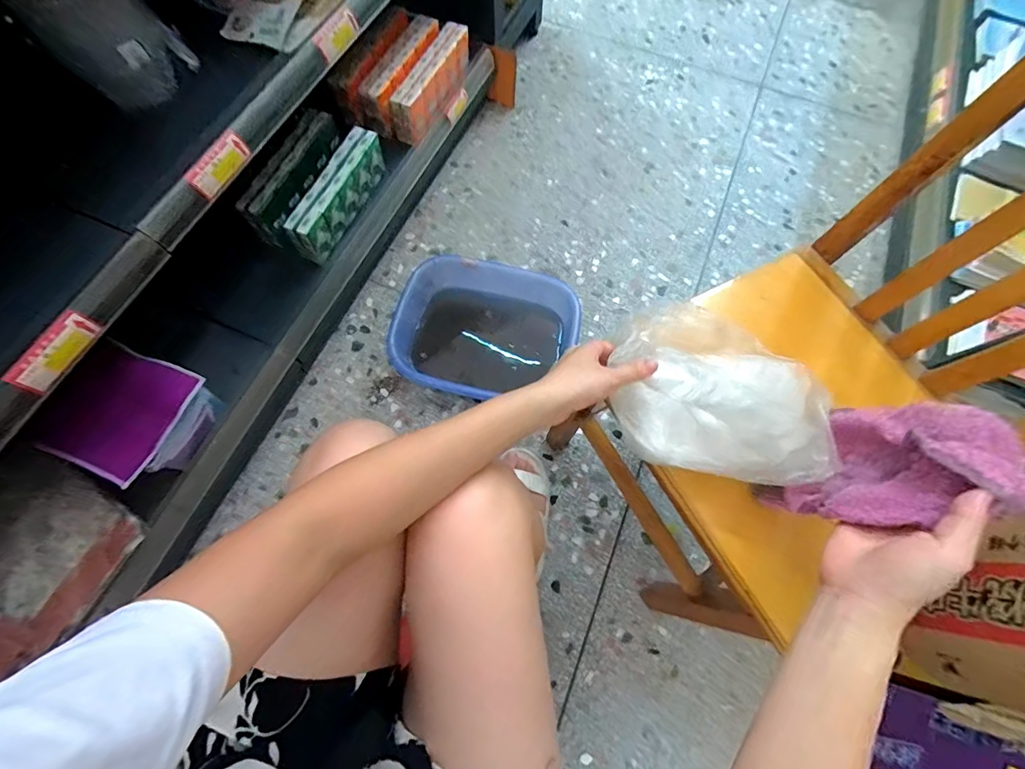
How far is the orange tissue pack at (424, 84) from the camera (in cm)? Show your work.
Edge pixels: (468, 31), (394, 131)
Real size ≈ 27.4 cm
Apparent size = √((468 - 394)² + (131 - 31)²) = 124 px
Focal length ≈ 440 px
Distance from the camera = focal length · real size / apparent size = 440 · 27.4 / 124 = 97.2 cm
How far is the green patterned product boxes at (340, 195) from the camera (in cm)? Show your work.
Edge pixels: (379, 136), (298, 252)
Real size ≈ 27.4 cm
Apparent size = √((379 - 298)² + (252 - 136)²) = 141 px
Distance from the camera = focal length · real size / apparent size = 440 · 27.4 / 141 = 85.5 cm
